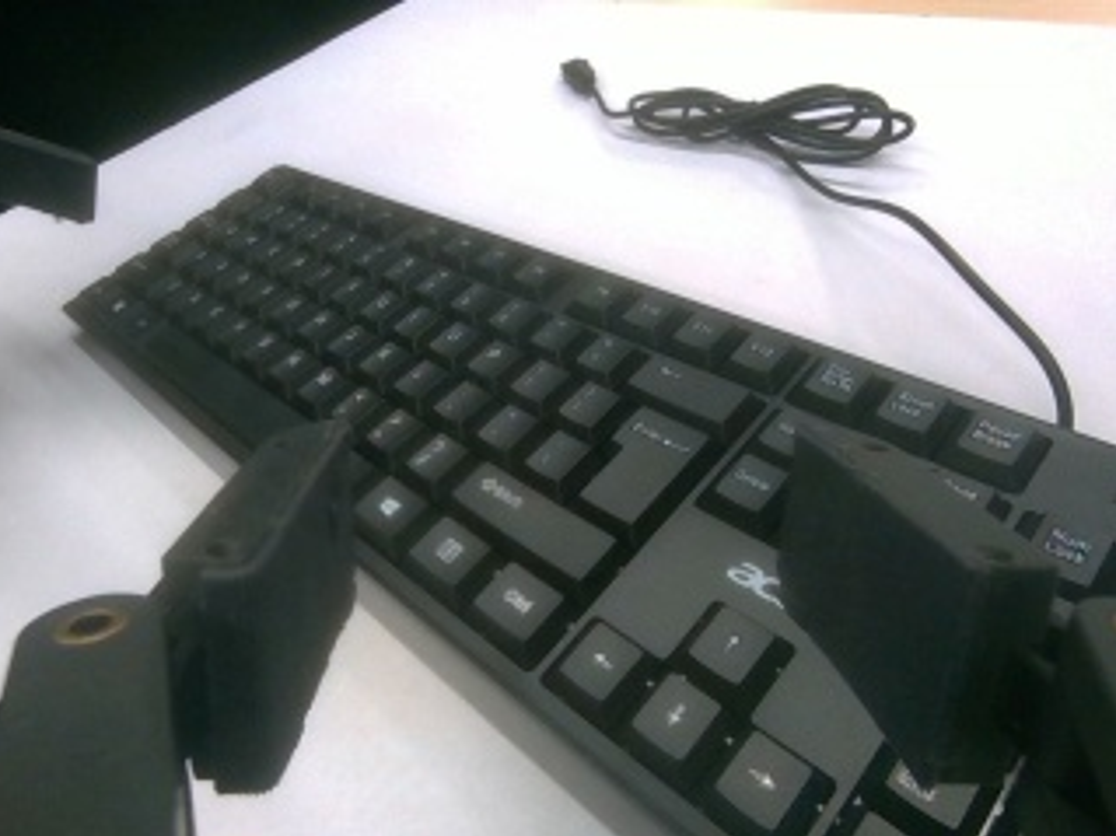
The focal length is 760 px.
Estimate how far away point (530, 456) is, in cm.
20.9
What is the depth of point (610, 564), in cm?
18.0
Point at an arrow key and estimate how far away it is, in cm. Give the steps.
Position in the image: (669, 683)
Edge pixels: (651, 746), (697, 689)
Size in pixels = √((697 - 651)² + (746 - 689)²) = 73 px
True size ≈ 1.5 cm
Depth = focal length · true size / size in pixels = 760 · 1.5 / 73 = 15.6 cm
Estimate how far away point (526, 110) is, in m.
0.416
